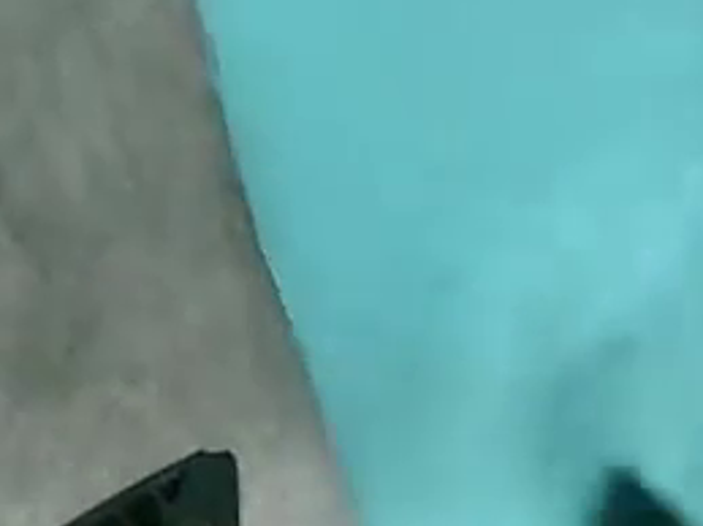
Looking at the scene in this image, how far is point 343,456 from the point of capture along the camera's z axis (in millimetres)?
185

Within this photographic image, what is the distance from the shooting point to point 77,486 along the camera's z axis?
188 mm

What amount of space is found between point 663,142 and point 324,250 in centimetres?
4.7

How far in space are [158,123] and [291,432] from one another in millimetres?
52

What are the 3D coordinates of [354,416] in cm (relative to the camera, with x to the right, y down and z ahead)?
(0.0, 2.3, 18.2)

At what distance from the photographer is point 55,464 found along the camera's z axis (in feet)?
0.612

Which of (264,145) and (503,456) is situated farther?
(503,456)

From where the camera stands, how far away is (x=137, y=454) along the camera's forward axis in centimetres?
18.6

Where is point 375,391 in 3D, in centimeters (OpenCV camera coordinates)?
(0.4, 1.9, 18.0)

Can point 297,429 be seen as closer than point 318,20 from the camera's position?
No

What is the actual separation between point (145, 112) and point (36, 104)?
0.046ft

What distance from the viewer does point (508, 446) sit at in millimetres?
182

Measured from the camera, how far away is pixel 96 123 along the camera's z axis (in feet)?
0.529

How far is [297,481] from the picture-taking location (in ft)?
0.615

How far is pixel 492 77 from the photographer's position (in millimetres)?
159

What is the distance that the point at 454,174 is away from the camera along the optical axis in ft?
0.540

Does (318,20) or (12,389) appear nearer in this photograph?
(318,20)

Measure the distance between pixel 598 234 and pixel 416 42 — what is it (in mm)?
34

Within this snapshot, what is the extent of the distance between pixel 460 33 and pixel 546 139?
1.8 cm

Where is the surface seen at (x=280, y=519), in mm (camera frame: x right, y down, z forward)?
(-11, 40, 191)

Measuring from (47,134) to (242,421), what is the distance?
2.05 inches
